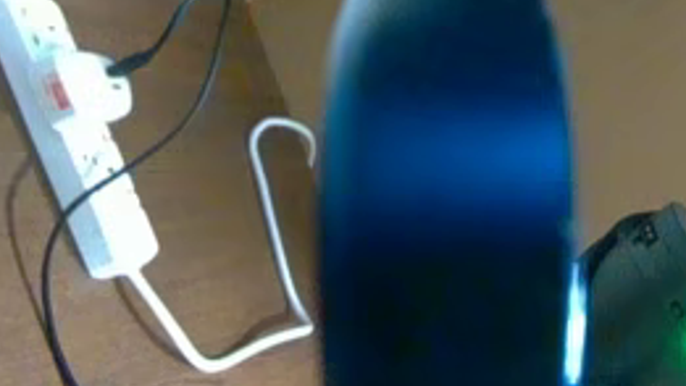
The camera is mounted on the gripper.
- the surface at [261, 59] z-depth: 39.9 inches
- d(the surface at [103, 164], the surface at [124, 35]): 7.1 inches
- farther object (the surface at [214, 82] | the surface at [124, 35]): The surface at [214, 82]
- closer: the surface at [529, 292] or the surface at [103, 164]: The surface at [529, 292]
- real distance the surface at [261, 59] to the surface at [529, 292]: 38.9 inches
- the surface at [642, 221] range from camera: 10.4 inches
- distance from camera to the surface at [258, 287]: 31.6 inches
